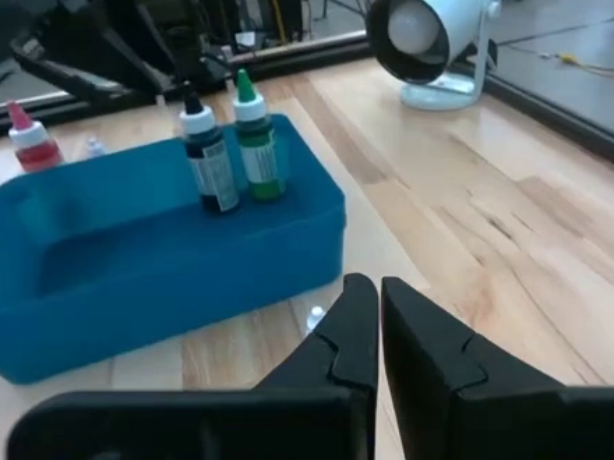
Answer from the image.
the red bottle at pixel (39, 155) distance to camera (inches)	16.0
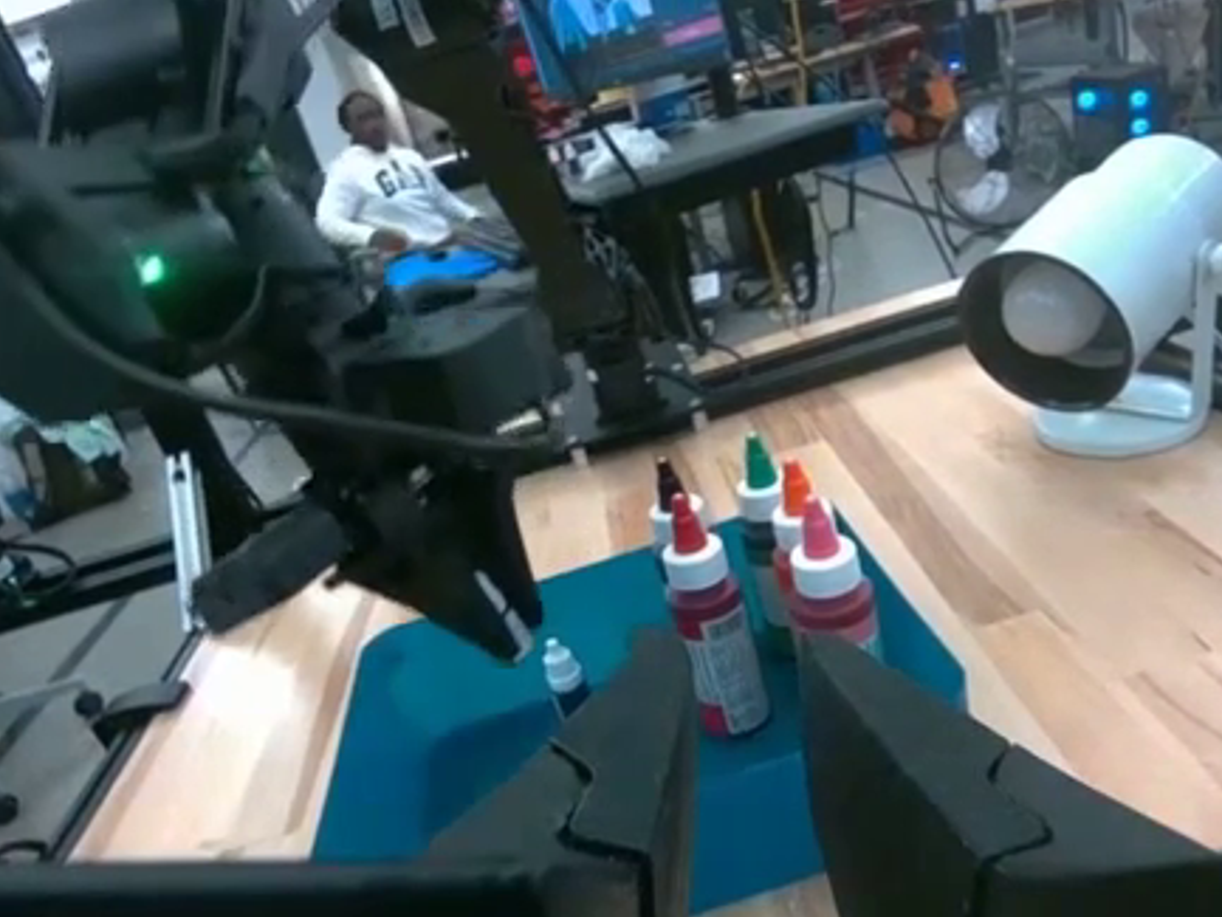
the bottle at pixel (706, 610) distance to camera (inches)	15.8
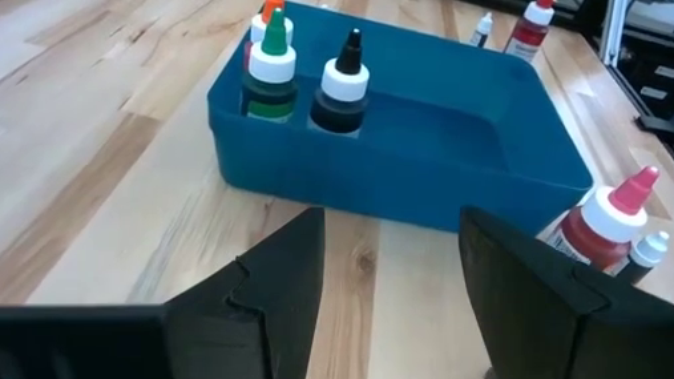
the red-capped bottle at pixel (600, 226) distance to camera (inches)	8.6
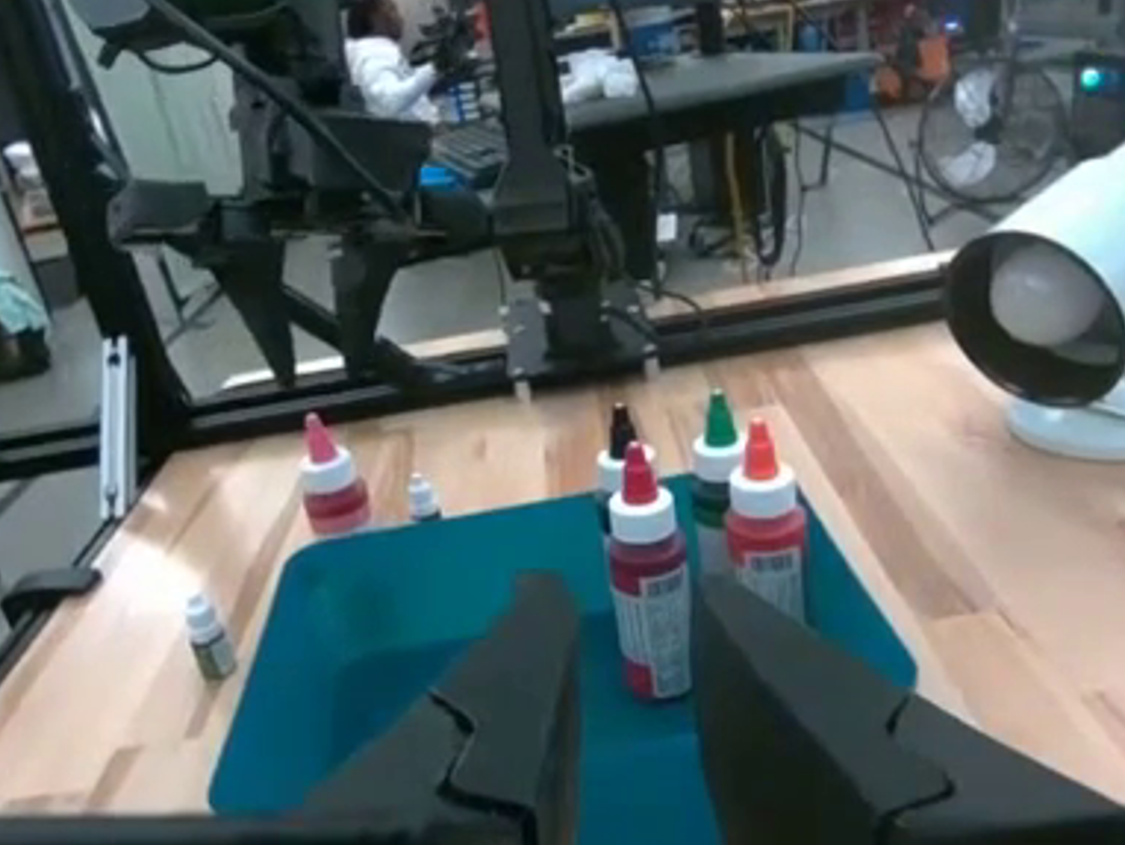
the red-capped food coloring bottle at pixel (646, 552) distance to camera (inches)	15.7
